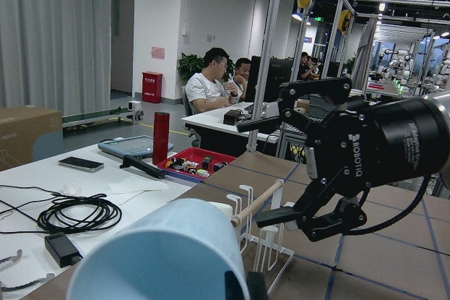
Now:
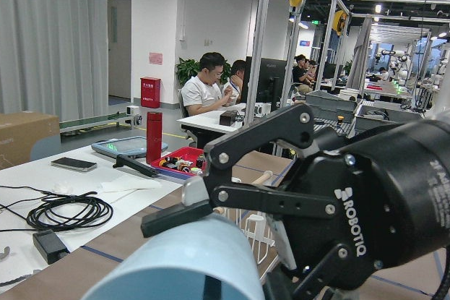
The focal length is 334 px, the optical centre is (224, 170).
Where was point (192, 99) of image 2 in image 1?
[197, 93]
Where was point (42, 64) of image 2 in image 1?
[44, 58]
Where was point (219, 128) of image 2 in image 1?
[223, 127]
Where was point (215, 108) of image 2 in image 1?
[219, 106]
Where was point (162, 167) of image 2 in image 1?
[168, 168]
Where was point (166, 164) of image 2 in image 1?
[173, 165]
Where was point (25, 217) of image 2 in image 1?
[36, 218]
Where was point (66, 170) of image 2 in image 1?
[74, 170]
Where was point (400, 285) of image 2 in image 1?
[406, 294]
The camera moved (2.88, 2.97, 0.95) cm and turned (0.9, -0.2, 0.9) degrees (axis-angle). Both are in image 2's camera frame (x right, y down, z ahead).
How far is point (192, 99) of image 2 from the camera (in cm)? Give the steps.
In image 1: (197, 93)
Lens distortion: small
With the camera's turn undone = (197, 93) rotated by (-0.9, 0.2, -0.9) degrees = (197, 99)
Disparity in x = 197 - 192 = 5 px, too small to triangulate
Depth by eye ≈ 292.0 cm
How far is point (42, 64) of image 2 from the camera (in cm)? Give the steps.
In image 1: (44, 58)
Lens distortion: small
With the camera's turn undone = (44, 58) rotated by (-0.9, 0.2, -0.9) degrees = (45, 67)
Disparity in x = 45 - 42 = 3 px, too small to triangulate
Depth by eye ≈ 358.7 cm
